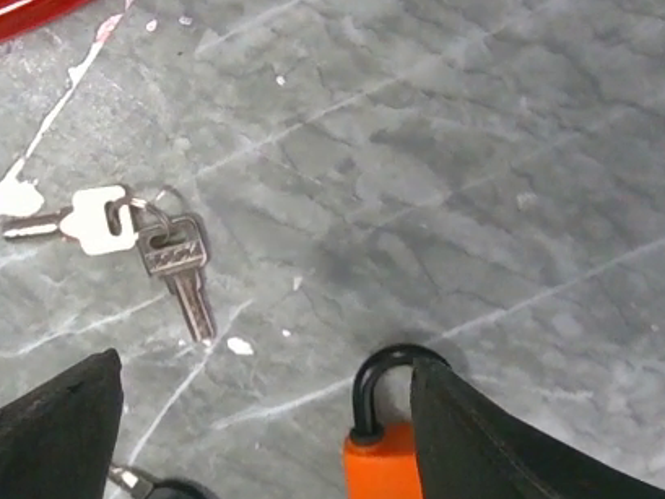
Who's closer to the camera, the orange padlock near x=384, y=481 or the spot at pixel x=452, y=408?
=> It looks like the spot at pixel x=452, y=408 is nearer.
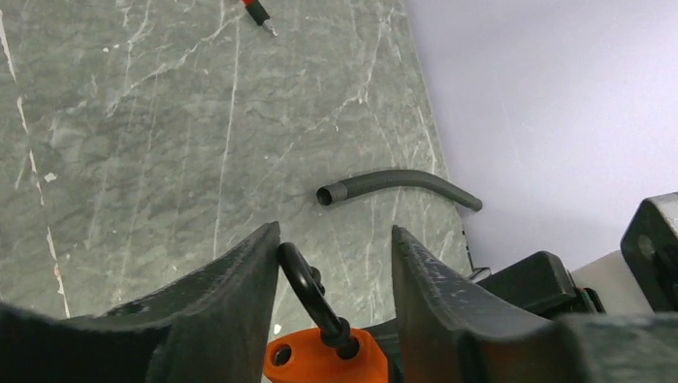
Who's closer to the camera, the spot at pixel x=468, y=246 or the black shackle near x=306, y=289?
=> It looks like the black shackle near x=306, y=289 is nearer.
